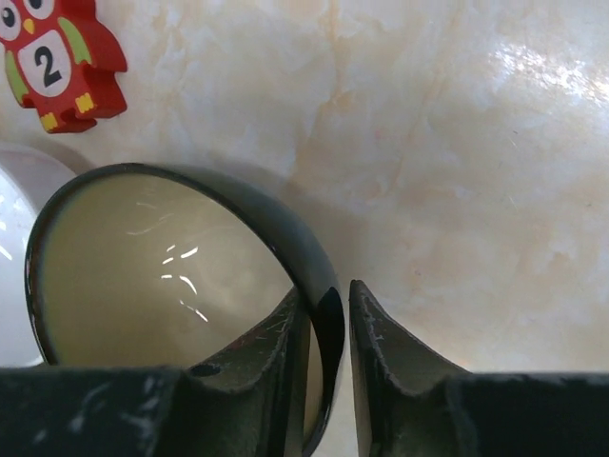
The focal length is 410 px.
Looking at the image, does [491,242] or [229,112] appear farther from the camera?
[229,112]

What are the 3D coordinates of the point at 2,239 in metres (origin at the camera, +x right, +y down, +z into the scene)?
(-0.165, 0.006, 0.240)

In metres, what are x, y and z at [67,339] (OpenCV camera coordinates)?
(-0.094, 0.044, 0.172)

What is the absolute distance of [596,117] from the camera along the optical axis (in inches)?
5.22

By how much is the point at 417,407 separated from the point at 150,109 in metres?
0.197

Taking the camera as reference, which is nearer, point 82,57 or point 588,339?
point 588,339

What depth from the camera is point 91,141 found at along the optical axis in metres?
0.222

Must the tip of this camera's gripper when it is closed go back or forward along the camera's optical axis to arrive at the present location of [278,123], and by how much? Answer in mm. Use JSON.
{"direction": "forward", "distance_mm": 31}

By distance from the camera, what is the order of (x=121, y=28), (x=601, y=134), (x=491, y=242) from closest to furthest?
(x=601, y=134) < (x=491, y=242) < (x=121, y=28)

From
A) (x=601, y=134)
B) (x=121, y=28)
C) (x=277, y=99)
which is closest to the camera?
(x=601, y=134)

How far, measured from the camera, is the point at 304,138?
17.7 centimetres

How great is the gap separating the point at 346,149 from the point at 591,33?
9.4 cm

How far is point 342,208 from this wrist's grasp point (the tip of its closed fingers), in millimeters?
43

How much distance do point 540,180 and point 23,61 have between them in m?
0.231

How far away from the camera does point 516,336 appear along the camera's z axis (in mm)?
162

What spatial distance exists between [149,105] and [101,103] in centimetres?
2.0

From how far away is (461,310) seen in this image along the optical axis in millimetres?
168

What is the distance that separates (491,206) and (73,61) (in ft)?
0.620

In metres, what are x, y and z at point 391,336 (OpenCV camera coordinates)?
(0.020, 0.024, 0.091)

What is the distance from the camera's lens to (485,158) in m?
0.150

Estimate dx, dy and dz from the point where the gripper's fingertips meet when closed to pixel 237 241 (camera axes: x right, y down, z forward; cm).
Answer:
(-4.0, -1.6, 4.3)

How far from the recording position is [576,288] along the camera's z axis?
14.8 cm

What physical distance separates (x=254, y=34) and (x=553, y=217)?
0.458 feet

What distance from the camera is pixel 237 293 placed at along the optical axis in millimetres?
200

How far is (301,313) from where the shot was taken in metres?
0.112

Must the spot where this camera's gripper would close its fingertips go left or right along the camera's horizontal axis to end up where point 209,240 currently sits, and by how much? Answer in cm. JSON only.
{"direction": "left", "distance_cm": 5.3}
